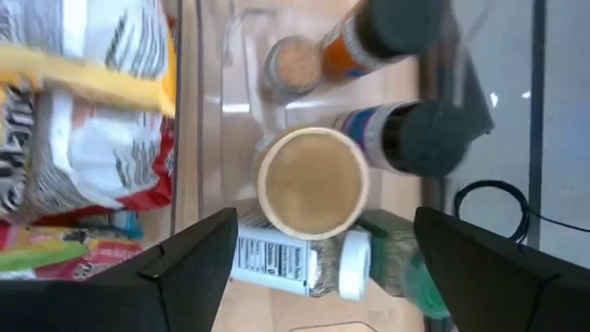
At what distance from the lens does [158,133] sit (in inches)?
6.68

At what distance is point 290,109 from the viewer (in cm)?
25.9

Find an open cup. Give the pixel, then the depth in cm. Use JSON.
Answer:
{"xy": [312, 183], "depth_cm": 15.1}

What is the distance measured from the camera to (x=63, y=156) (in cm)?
14.7

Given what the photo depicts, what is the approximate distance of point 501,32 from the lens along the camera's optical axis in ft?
4.075

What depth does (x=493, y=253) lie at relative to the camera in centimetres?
6.9

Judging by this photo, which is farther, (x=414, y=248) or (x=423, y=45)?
(x=414, y=248)

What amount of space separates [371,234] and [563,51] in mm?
1672

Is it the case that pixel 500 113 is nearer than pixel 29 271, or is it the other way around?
pixel 29 271

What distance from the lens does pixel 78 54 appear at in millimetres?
133

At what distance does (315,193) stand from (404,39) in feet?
0.312

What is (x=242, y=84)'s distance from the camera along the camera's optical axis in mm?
248

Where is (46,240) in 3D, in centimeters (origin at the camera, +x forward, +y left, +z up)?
(13.5, 11.5, -3.3)

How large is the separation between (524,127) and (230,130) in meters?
1.498

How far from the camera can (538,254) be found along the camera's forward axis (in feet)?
0.226

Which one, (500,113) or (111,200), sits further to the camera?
(500,113)

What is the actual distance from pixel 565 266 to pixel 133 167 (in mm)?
183

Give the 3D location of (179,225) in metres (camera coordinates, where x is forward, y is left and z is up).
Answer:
(0.248, 0.098, -0.048)
